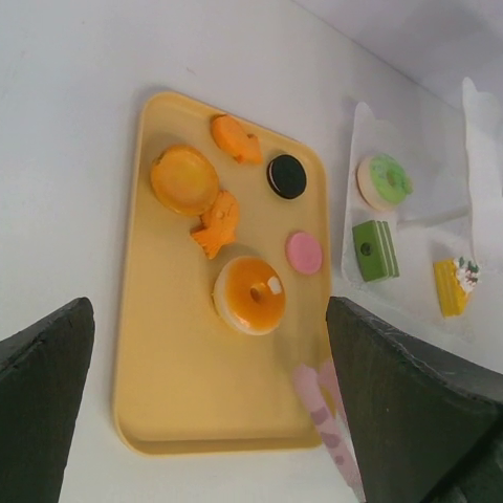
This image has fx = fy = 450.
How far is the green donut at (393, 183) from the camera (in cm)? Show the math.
Actual size ≈ 6.3 cm
Edge pixels: (374, 157), (403, 199)
Size in pixels = sqrt((403 - 374)^2 + (199 - 157)^2) = 51 px
Depth = focal length * actual size / size in pixels = 450 * 6.3 / 51 = 55.6 cm
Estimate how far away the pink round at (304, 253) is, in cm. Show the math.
Actual size ≈ 4.4 cm
Edge pixels: (304, 232), (304, 274)
Size in pixels = 274 - 232 = 42 px
Depth = focal length * actual size / size in pixels = 450 * 4.4 / 42 = 47.1 cm
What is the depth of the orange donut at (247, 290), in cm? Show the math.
Actual size ≈ 6.7 cm
Edge pixels: (217, 279), (283, 312)
Size in pixels = sqrt((283 - 217)^2 + (312 - 279)^2) = 74 px
Depth = focal length * actual size / size in pixels = 450 * 6.7 / 74 = 40.7 cm
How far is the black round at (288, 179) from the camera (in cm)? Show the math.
Actual size ≈ 4.6 cm
Edge pixels: (274, 158), (299, 195)
Size in pixels = sqrt((299 - 274)^2 + (195 - 158)^2) = 45 px
Depth = focal length * actual size / size in pixels = 450 * 4.6 / 45 = 46.0 cm
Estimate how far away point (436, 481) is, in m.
0.078
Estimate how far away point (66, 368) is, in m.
0.120
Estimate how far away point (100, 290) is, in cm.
34.4
